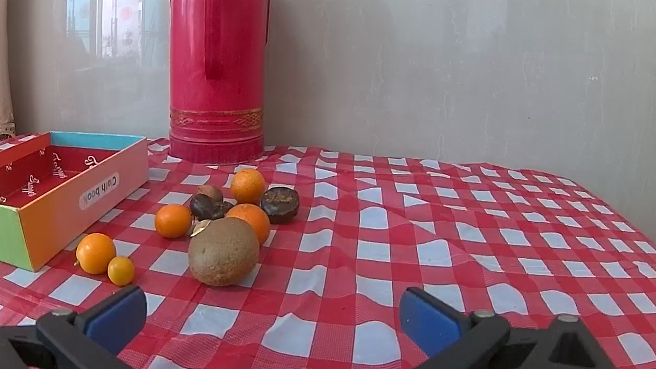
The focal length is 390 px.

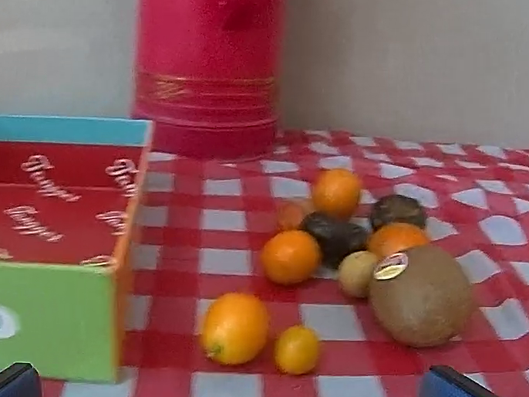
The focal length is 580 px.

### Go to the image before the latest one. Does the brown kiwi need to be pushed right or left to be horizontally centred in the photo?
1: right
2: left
1

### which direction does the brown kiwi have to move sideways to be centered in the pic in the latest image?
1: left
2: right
1

